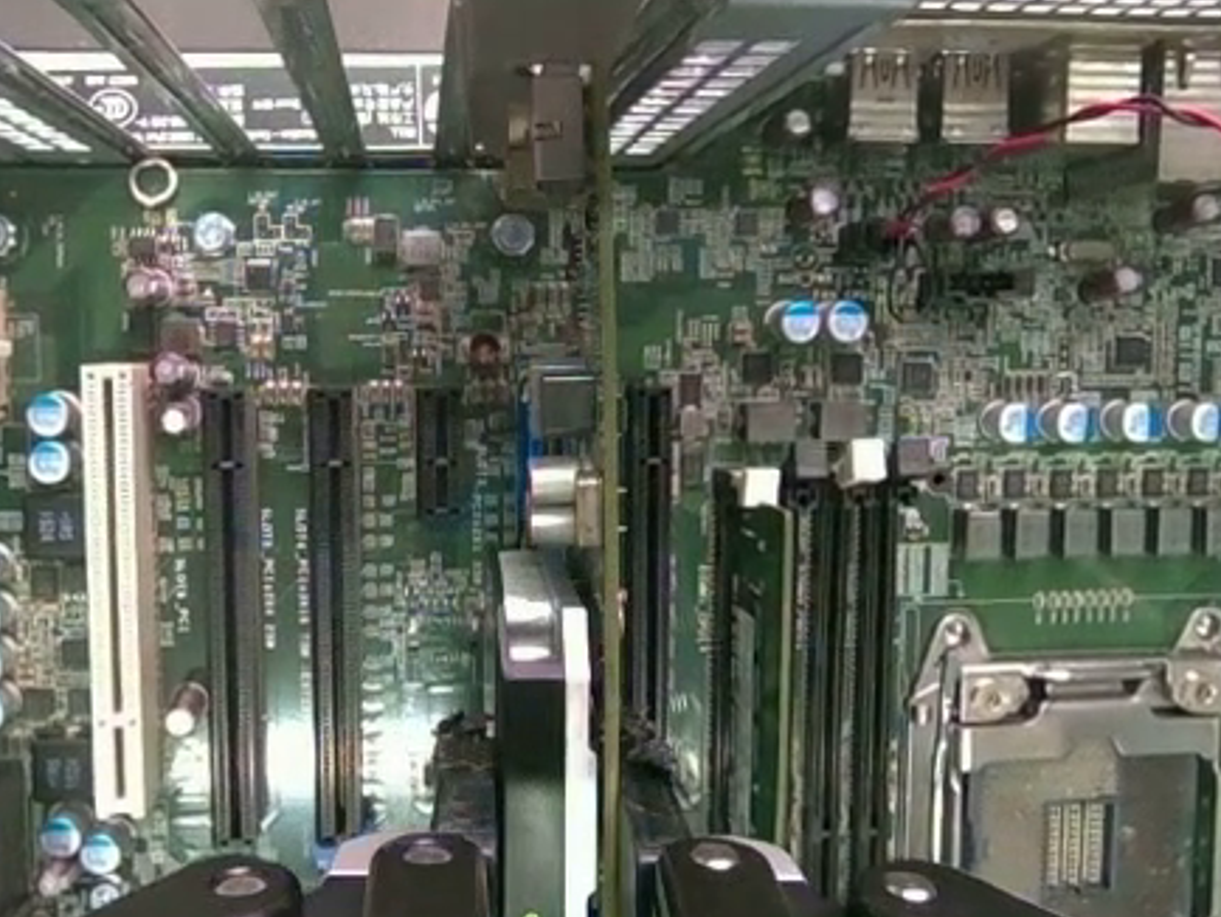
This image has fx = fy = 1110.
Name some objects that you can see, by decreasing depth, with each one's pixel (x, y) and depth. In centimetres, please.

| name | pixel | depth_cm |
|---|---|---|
| black expansion slot | [848, 538] | 22.5 |
| black ram slot | [648, 468] | 22.1 |
| black ram slot | [727, 510] | 21.9 |
| black ram slot | [437, 414] | 21.8 |
| black ram slot | [330, 414] | 21.8 |
| silver capacitor | [189, 704] | 21.7 |
| black expansion slot | [229, 440] | 21.5 |
| silver capacitor | [63, 831] | 21.4 |
| silver capacitor | [178, 417] | 20.8 |
| white pci slot | [116, 417] | 20.5 |

